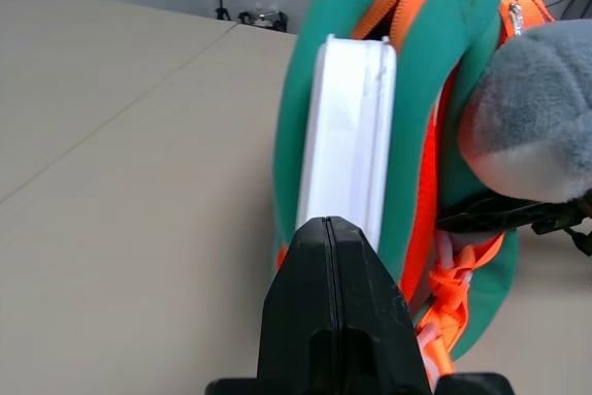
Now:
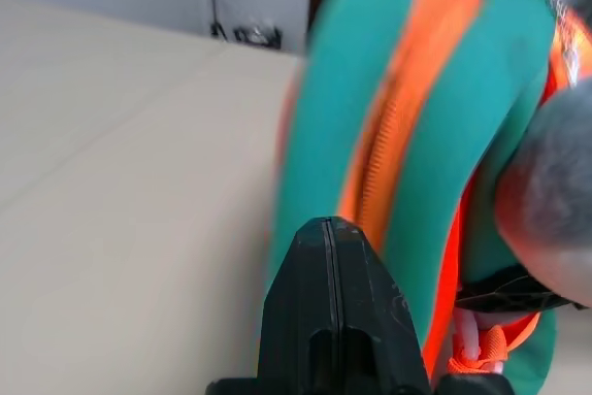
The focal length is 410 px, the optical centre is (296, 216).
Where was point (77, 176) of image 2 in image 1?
[102, 144]
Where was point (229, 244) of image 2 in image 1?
[239, 202]
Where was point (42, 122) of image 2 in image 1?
[67, 97]
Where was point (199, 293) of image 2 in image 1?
[214, 241]
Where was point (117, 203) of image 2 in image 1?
[138, 167]
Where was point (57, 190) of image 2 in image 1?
[85, 155]
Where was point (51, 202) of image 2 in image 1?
[80, 165]
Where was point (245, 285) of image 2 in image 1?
[254, 235]
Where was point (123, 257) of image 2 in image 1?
[146, 211]
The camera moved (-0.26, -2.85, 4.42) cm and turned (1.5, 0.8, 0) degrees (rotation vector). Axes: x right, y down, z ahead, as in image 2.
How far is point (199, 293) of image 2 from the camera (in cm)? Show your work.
Match in image 1: (214, 241)
Lens distortion: small
Corrected for the turn = (214, 241) rotated by (-1.5, -0.8, 0) degrees = (208, 252)
Shift in y = 252 − 293 = -41 px
Pixels from centre = 252 − 216 = 36 px
Depth = (focal length × move down − pixels from centre × move ahead) / shift = (410 × (-2.85) − 36 × 4.42) / (-41) = (-1168.5 − 159.12) / (-41) = -1327.62 / (-41) = 32.4 cm
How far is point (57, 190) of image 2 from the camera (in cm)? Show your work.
Match in image 1: (85, 155)
Lens distortion: small
Corrected for the turn = (85, 155) rotated by (-1.5, -0.8, 0) degrees = (78, 166)
Shift in y = 166 − 190 = -24 px
Pixels from centre = 166 − 216 = -50 px
Depth = (focal length × move down − pixels from centre × move ahead) / shift = (410 × (-2.85) − (-50) × 4.42) / (-24) = (-1168.5 − (-221)) / (-24) = -947.5 / (-24) = 39.5 cm
